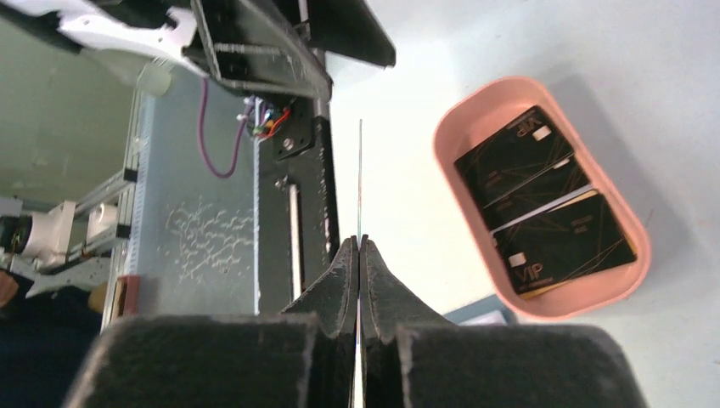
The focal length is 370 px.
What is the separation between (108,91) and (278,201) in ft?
4.216

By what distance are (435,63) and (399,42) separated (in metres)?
0.064

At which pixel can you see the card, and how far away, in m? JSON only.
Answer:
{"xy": [360, 174], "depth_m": 0.421}

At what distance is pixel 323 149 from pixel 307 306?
1.297 ft

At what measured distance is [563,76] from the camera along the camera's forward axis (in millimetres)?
314

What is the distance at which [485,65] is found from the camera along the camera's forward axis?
36.0 cm

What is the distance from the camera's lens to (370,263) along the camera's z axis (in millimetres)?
112

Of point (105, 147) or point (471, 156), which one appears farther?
point (105, 147)

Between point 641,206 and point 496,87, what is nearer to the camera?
point 641,206

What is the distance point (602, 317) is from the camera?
0.261 metres

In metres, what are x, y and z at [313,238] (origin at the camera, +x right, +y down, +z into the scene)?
(-0.059, 0.041, 0.438)

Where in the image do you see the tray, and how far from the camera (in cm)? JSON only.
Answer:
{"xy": [442, 162], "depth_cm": 32.5}

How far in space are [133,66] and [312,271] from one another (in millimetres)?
608

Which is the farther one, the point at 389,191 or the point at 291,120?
the point at 291,120

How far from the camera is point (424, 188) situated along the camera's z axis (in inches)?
14.53

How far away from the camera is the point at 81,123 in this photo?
1.417 m

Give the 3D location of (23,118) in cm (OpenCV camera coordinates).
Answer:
(-123.4, -31.1, 131.6)

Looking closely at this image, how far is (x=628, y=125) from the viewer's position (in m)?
0.278

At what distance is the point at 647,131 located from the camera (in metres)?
0.270
